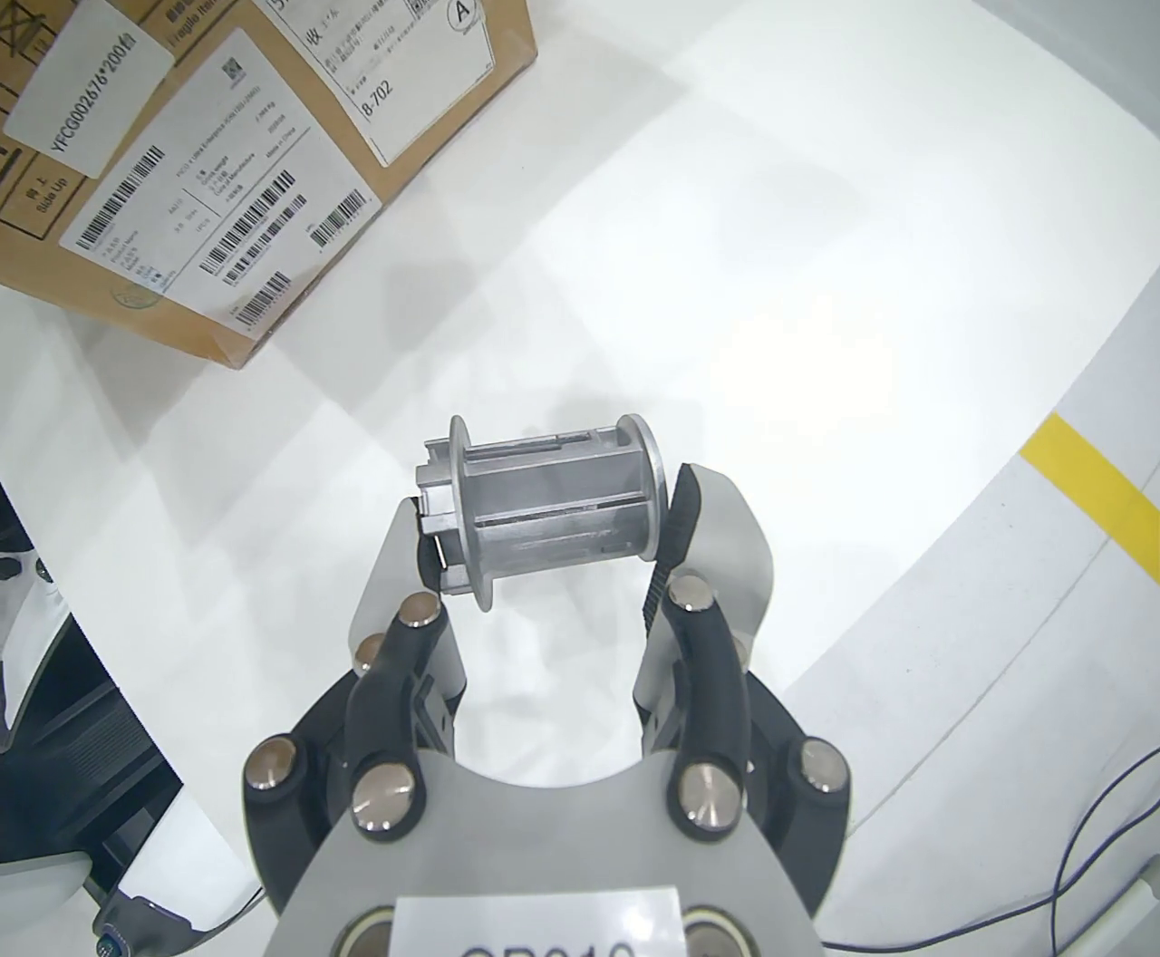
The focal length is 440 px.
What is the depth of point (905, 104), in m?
0.191
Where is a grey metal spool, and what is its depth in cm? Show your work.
Location: (521, 507)
Endpoints: (421, 528), (659, 456)
Apparent size = √((659 − 421)² + (528 − 456)²) = 249 px
Actual size ≈ 5.8 cm
Distance = focal length × actual size ÷ apparent size = 440 × 5.8 ÷ 249 = 10.2 cm
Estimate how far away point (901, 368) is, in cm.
18.7
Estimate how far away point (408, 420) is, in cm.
22.5
